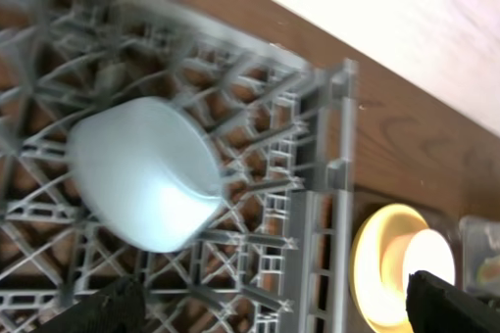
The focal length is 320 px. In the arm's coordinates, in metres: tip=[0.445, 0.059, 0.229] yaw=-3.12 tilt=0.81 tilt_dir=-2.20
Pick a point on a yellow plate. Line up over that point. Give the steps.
Yellow plate: pixel (397, 219)
Spot straight below the gripper: (154, 252)
Offset right in the image ≈ 0.357 m
Offset up in the image ≈ 0.031 m
Image right, in the arm's axes = (cos(yaw), sin(yaw)) = (cos(-3.12), sin(-3.12)) = (-1.000, -0.022)
Image up, in the arm's axes = (-sin(yaw), cos(yaw)) = (0.022, -1.000)
Move = offset right × image right + offset up × image up = 0.357 × (-1.000, -0.022) + 0.031 × (0.022, -1.000) = (-0.356, -0.039) m
Target = tip + move = (0.445, 0.059) + (-0.356, -0.039) = (0.089, 0.020) m
Distance to move = √((-0.356)² + (-0.039)²) = 0.358 m
Lined up already (within 0.02 m)? 0.358 ≥ 0.02, so no
